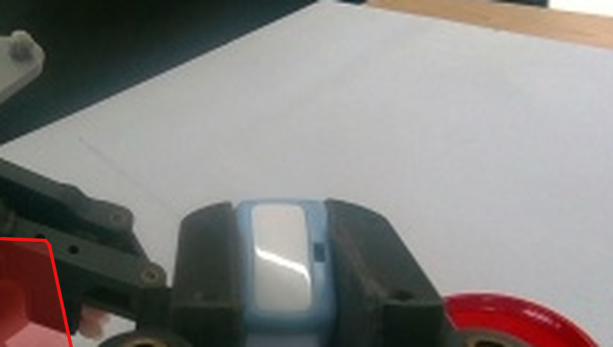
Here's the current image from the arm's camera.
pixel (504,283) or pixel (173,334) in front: pixel (173,334)
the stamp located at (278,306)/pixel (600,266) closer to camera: stamp located at (278,306)
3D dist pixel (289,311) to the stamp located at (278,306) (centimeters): 0.2
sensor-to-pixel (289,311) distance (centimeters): 8.7
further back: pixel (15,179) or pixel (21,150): pixel (21,150)
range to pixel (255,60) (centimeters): 52.5
